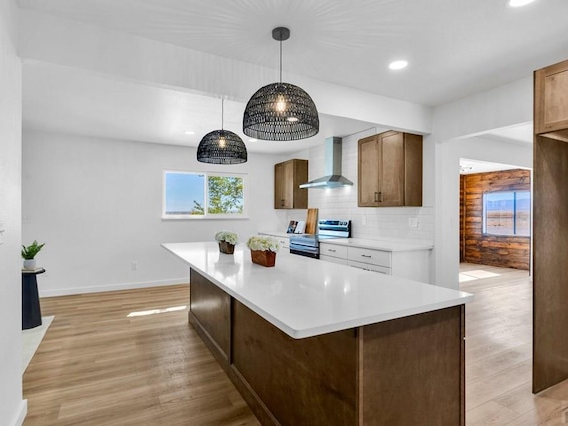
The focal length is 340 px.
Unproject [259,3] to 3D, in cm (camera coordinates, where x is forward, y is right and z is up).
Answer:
(199, -15, 124)

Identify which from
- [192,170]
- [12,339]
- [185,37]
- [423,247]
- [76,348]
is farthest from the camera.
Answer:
[192,170]

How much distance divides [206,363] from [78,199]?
12.3 ft

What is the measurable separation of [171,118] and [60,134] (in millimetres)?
2071

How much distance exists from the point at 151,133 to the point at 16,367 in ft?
12.0

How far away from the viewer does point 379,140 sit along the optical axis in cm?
436

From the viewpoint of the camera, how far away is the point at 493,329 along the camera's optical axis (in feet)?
11.8

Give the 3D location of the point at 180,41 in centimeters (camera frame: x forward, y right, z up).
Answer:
(247, -76, 126)

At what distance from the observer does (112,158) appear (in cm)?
538

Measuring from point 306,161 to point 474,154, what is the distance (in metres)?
2.71

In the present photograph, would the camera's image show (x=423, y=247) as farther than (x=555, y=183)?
Yes

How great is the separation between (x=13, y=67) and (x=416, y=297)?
2.57 m

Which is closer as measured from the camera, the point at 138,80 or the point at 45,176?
the point at 138,80

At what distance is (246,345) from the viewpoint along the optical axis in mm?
2283

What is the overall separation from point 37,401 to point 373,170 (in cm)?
403

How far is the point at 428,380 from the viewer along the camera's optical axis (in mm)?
1607

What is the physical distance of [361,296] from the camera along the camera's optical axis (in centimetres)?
165

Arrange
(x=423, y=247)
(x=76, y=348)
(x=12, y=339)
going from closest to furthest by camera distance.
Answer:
(x=12, y=339) < (x=76, y=348) < (x=423, y=247)

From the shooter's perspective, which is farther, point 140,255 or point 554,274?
point 140,255

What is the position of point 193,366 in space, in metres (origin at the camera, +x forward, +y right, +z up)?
(2.74, -0.74, -1.25)

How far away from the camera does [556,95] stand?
220 centimetres

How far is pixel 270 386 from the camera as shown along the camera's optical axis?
6.43 ft

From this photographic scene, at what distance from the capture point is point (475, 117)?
3538mm
